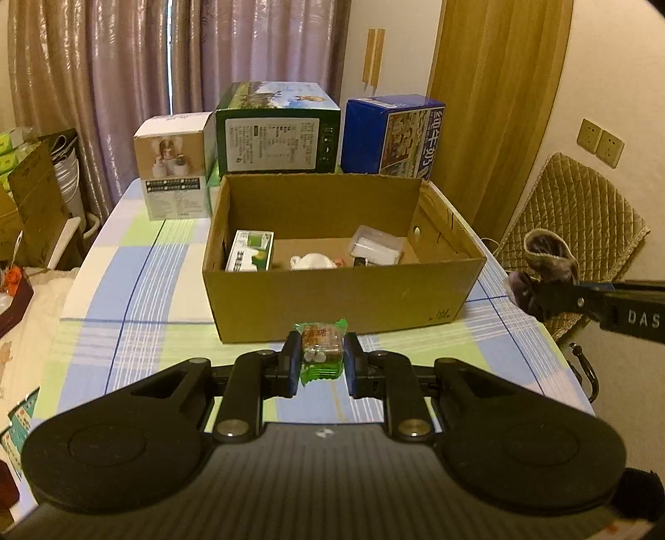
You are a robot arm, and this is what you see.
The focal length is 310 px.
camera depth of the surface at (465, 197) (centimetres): 92.1
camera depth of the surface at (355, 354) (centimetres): 11.1
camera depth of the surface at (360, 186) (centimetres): 49.6
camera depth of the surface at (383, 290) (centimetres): 35.2
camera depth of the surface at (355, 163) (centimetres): 58.5
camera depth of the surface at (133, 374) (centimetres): 32.1
